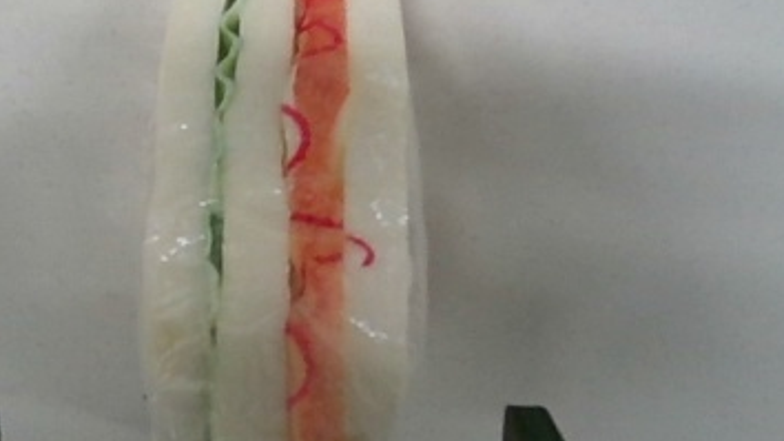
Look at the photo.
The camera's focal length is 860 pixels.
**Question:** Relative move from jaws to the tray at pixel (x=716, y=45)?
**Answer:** 10.9cm to the right; 6.7cm up; 5.8cm forward

